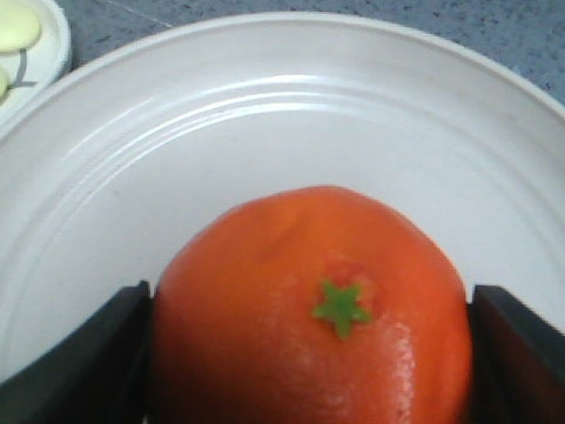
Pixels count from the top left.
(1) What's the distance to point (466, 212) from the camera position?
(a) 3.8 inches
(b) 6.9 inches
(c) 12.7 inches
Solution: (b)
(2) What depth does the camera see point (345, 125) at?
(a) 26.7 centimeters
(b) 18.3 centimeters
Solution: (b)
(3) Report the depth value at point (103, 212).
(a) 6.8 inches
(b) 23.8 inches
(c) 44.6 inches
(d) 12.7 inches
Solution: (a)
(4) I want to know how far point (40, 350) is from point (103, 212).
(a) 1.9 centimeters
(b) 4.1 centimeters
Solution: (b)
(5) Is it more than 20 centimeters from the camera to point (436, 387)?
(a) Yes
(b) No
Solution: (b)
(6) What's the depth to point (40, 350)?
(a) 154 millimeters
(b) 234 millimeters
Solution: (a)
